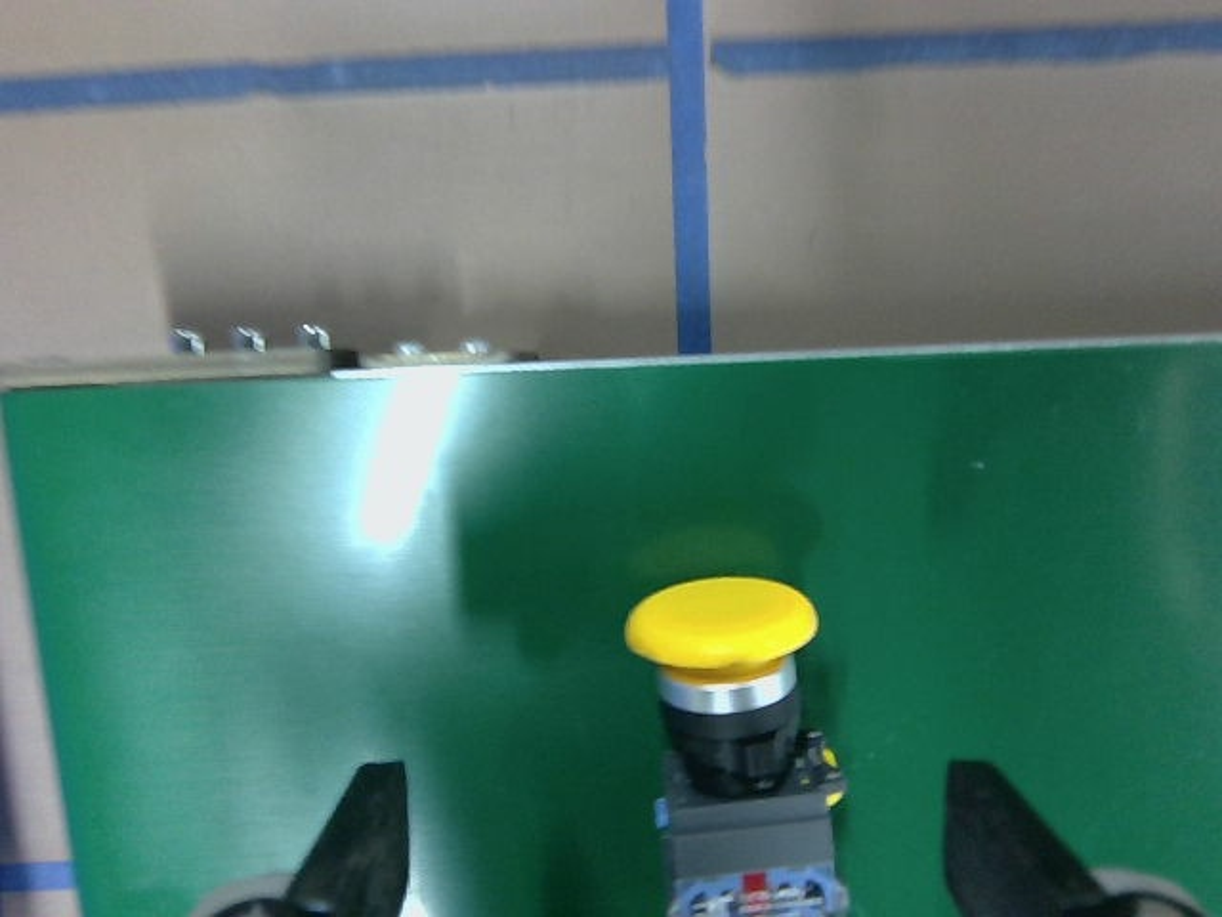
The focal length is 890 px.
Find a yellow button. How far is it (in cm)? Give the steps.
Pixel: (728, 625)
Endpoints: (627, 627), (816, 627)
Apparent size = 816 − 627 = 189 px
Physical size ≈ 4.0 cm
Depth = focal length × physical size ÷ apparent size = 890 × 4.0 ÷ 189 = 18.8 cm
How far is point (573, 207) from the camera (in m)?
0.256
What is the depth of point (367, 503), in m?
0.199
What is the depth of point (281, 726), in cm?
20.6
